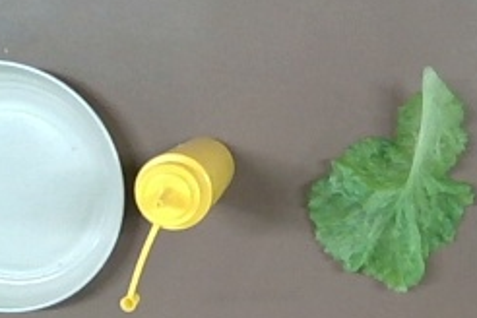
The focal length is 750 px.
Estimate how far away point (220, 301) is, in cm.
61.6
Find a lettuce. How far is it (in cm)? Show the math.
Location: (396, 192)
Opposite edges: (335, 262), (467, 130)
Apparent span = √((467 - 335)² + (262 - 130)²) = 187 px
True span ≈ 14.4 cm
Distance from the camera = focal length × true span / apparent span = 750 × 14.4 / 187 = 57.8 cm
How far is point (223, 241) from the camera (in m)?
0.607
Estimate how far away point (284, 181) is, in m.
0.597
